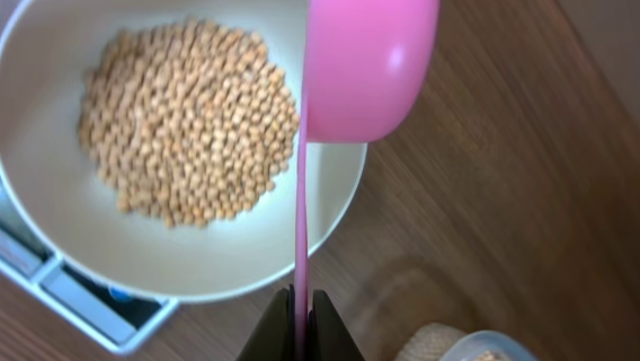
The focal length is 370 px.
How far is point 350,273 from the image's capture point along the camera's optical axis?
12.25 inches

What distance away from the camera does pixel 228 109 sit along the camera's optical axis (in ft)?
0.71

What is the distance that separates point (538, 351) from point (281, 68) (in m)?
0.39

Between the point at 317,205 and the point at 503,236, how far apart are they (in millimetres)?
242

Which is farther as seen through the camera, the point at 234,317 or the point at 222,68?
the point at 234,317

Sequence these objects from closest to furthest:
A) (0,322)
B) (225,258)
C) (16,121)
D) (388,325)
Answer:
(16,121) < (225,258) < (0,322) < (388,325)

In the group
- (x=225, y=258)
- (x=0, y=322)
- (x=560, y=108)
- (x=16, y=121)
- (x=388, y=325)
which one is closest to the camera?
(x=16, y=121)

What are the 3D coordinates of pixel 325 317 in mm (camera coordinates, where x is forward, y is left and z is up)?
(76, -1, -28)

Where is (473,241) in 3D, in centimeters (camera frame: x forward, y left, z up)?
(35.1, -14.4, -5.8)

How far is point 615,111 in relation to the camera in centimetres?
40.2

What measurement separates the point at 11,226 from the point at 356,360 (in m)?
0.25

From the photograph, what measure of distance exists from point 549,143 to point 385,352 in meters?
0.26

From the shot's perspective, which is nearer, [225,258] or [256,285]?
[256,285]

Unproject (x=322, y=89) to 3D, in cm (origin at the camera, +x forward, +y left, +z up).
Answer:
(10.9, -0.1, 2.7)

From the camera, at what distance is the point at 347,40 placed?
0.10m

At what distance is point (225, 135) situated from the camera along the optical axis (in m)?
0.22

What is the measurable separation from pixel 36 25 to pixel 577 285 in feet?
1.64

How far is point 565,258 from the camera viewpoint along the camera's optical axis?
1.284 feet

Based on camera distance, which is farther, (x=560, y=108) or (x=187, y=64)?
(x=560, y=108)

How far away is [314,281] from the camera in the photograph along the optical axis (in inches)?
11.82

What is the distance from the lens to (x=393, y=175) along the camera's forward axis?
318 mm

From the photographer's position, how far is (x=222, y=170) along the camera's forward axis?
220 mm

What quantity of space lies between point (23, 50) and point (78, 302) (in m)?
0.16
